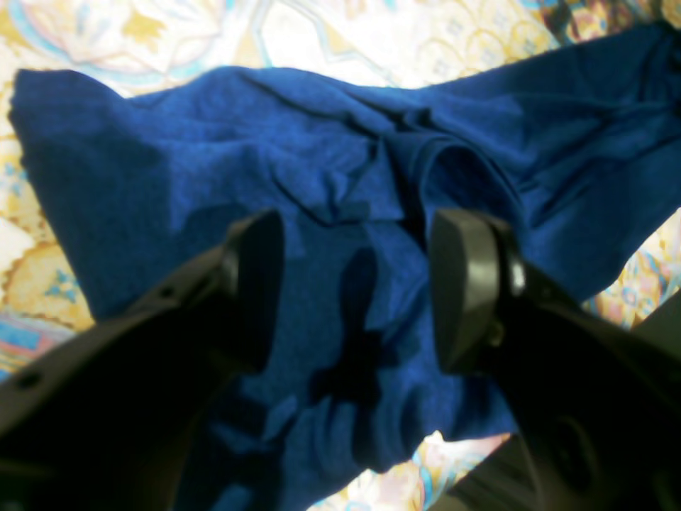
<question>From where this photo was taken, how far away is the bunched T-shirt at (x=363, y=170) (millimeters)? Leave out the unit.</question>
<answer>170</answer>
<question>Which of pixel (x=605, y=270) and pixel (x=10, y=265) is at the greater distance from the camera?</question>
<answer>pixel (x=605, y=270)</answer>
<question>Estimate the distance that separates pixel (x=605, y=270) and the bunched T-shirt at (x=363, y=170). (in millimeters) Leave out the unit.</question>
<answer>178</answer>
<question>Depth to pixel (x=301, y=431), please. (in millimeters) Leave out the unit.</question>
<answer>154</answer>
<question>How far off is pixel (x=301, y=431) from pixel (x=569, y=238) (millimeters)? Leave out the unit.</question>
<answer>184</answer>
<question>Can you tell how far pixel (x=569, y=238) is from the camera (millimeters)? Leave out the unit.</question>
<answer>219</answer>
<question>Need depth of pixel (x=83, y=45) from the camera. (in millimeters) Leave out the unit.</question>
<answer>155</answer>
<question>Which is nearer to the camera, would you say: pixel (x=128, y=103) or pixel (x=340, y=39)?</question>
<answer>pixel (x=128, y=103)</answer>
